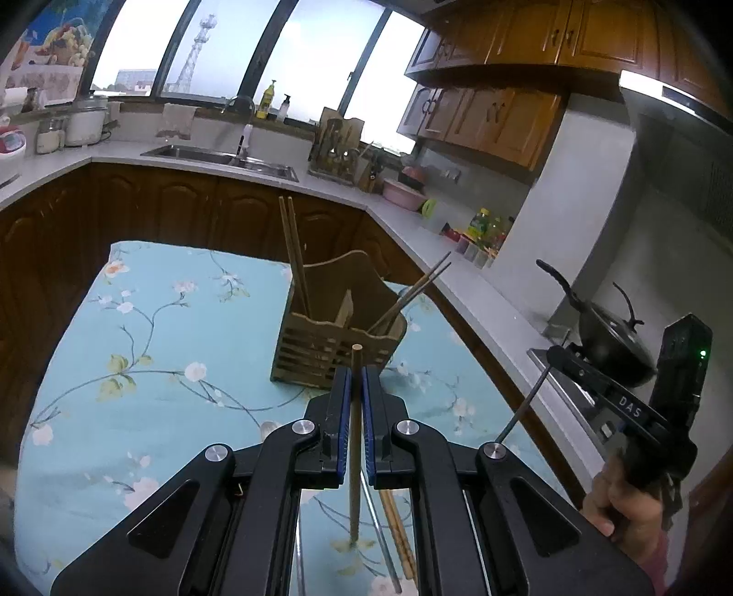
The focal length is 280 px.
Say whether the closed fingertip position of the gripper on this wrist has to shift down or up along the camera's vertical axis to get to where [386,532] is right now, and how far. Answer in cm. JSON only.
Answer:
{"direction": "down", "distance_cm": 22.0}

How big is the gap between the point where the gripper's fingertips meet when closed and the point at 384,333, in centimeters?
25.4

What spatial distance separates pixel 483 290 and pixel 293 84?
5.646 ft

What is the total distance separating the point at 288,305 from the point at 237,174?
40.92 inches

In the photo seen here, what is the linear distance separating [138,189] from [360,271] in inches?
48.69

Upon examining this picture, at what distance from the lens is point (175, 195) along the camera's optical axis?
102.9 cm

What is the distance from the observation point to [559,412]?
439 mm

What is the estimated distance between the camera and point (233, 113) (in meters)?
1.314

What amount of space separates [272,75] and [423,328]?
183.7 cm

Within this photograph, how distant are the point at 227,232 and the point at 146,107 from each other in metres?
1.123

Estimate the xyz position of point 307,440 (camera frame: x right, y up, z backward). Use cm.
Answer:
(-1.2, -3.8, -7.0)

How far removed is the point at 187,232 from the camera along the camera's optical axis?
3.764 ft

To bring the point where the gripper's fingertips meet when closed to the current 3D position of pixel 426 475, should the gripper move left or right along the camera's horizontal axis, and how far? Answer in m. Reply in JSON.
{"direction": "right", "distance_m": 0.017}

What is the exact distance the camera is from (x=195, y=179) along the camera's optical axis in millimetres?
1026

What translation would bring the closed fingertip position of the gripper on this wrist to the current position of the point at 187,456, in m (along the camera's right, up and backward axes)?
(-0.173, -0.129, -0.097)

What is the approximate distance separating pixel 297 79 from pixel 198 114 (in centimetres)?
68.7

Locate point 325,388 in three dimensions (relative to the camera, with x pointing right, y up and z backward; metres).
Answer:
(-0.038, -0.123, -0.387)

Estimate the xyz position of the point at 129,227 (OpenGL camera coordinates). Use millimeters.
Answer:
(-1074, 355, -1018)

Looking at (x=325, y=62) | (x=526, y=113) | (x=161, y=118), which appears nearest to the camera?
(x=526, y=113)

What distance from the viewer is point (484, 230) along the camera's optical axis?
1266mm

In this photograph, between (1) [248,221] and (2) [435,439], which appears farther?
(1) [248,221]

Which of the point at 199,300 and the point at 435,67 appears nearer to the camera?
the point at 199,300

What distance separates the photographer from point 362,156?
5.217 feet

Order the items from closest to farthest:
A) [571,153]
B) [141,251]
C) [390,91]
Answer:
[141,251], [571,153], [390,91]

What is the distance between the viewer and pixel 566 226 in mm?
714

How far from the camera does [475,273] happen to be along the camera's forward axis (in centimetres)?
103.2
